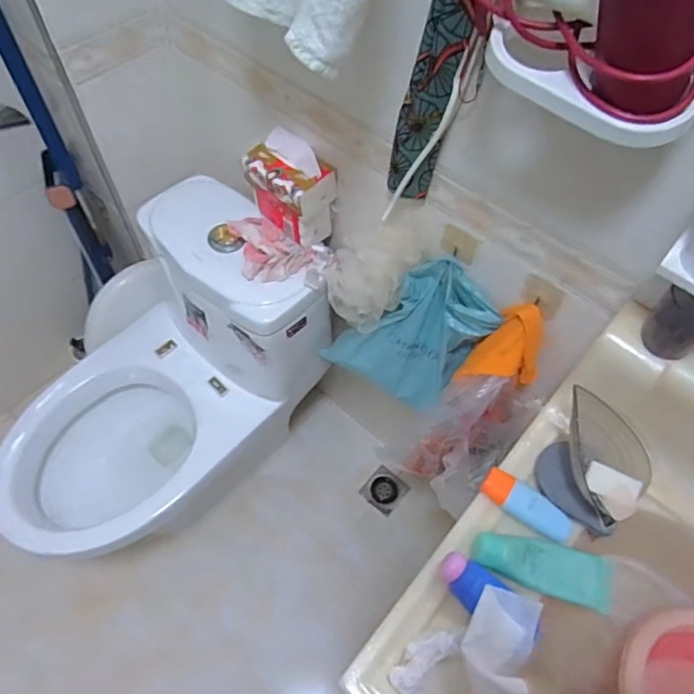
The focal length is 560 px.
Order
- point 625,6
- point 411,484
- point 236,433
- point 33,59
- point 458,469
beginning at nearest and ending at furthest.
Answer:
point 625,6
point 458,469
point 33,59
point 236,433
point 411,484

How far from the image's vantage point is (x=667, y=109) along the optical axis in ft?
1.405

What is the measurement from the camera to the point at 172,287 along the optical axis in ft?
3.721

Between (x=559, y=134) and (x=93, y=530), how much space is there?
1.064 meters

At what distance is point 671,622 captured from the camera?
2.299 feet

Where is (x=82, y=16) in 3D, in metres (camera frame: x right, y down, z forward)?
(-0.461, -0.580, 0.969)

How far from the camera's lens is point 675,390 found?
63.6 cm

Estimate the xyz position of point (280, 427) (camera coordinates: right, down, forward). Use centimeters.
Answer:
(-18.0, 21.8, 156.0)

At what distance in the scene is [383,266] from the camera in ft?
2.760

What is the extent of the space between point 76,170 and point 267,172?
521 millimetres

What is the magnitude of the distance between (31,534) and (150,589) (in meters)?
0.366

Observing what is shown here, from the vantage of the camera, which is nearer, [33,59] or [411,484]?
[33,59]

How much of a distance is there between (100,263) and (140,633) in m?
0.873

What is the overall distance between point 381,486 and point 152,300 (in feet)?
2.552

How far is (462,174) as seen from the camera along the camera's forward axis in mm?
742

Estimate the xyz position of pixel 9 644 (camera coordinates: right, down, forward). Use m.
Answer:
(-0.729, 0.643, 1.282)

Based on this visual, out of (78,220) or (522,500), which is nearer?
(522,500)

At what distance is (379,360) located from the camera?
1.018 m

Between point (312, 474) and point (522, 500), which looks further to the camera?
point (312, 474)

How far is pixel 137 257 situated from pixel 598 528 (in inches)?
45.60

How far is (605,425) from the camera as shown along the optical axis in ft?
2.108

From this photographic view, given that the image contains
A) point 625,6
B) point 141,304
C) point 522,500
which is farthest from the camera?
point 141,304

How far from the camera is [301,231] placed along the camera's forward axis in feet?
3.278
